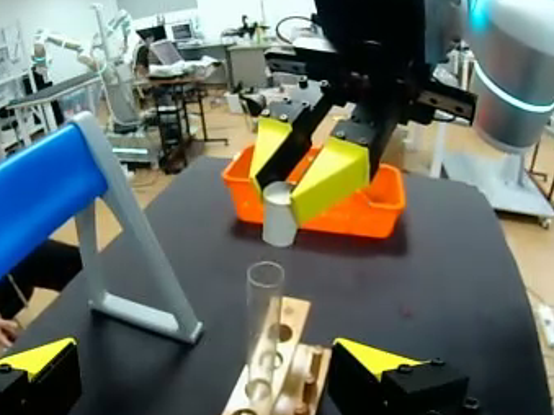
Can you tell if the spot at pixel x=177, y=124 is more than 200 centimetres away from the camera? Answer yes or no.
yes
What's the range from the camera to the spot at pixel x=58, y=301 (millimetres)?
421 millimetres
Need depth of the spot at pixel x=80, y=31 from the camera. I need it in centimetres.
451.5 centimetres
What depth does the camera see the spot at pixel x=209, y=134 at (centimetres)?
325.9 centimetres
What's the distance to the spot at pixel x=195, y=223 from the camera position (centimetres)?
59.6 centimetres
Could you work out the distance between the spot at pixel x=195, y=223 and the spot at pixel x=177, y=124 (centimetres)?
232.2 centimetres
